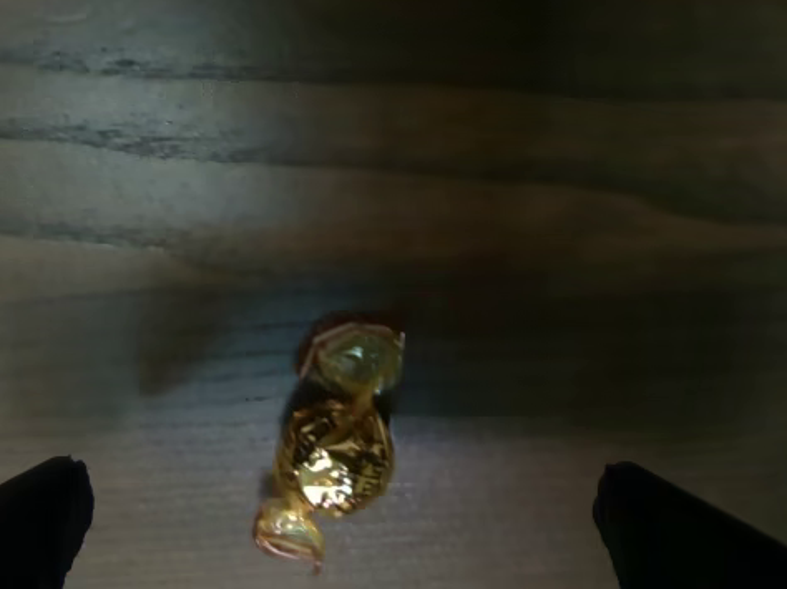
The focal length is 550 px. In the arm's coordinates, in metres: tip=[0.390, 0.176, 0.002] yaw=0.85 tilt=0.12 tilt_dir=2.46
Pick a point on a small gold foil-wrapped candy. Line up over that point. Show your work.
Small gold foil-wrapped candy: pixel (337, 448)
Where the gripper would land: (350, 455)
Gap right in the image ≈ -0.002 m
Gap up in the image ≈ 0.001 m
Image right, in the arm's axes = (cos(yaw), sin(yaw)) = (cos(0.85), sin(0.85)) = (0.660, 0.751)
Image up, in the arm's axes = (-sin(yaw), cos(yaw)) = (-0.751, 0.660)
Move = gap right · image right + gap up · image up = -0.002 · (0.660, 0.751) + 0.001 · (-0.751, 0.660) = (-0.002, -0.001) m
New position = tip + move = (0.390, 0.176) + (-0.002, -0.001) = (0.388, 0.175) m
Distance to move = √((-0.002)² + (-0.001)²) = 0.002 m
Lined up before moving (within 0.02 m)? 0.002 < 0.02, so yes
